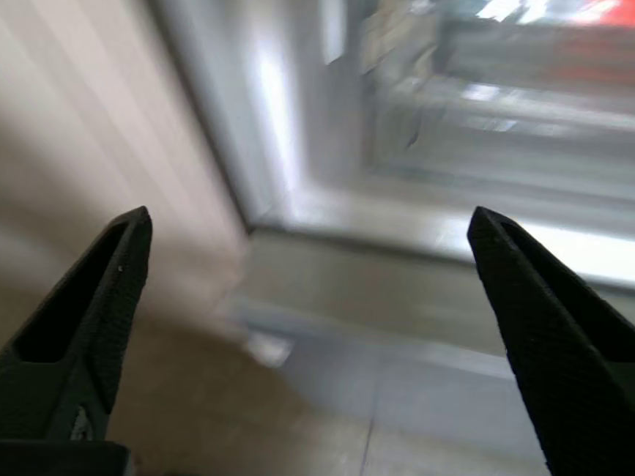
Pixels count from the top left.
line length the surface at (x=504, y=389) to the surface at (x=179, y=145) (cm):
29.0
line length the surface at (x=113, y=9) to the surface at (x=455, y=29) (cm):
20.7
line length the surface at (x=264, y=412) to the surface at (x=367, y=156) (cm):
83.9
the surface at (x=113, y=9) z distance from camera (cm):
21.7
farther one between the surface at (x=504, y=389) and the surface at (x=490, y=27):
surface at (x=504, y=389)
